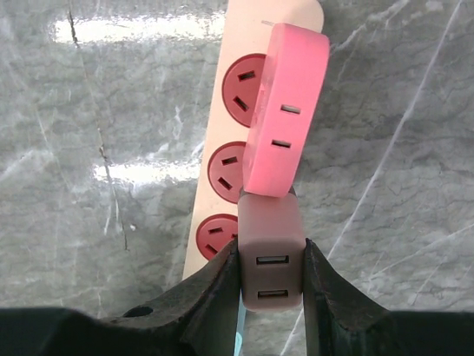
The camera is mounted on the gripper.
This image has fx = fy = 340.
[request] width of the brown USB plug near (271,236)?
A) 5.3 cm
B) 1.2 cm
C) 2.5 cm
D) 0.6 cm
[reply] C)
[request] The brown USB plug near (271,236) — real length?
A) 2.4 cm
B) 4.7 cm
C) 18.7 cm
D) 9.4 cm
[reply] B)
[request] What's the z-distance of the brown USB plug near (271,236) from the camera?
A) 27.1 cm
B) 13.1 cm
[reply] B)
